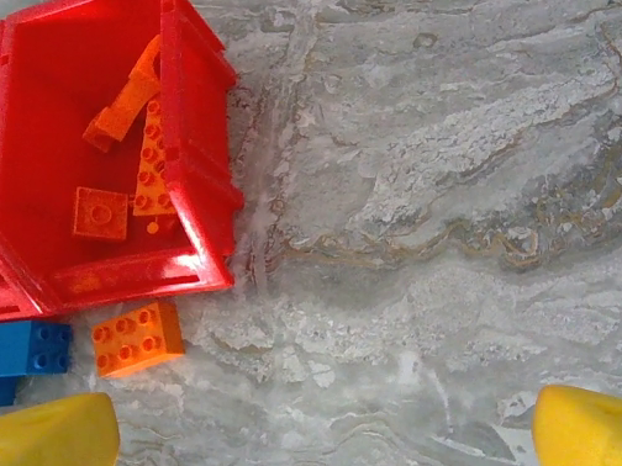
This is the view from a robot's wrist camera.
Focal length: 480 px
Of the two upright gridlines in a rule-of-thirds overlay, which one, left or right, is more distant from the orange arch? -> right
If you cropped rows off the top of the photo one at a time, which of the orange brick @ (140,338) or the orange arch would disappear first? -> the orange arch
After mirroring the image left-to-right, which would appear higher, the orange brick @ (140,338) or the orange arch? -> the orange arch
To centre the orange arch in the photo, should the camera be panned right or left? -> left
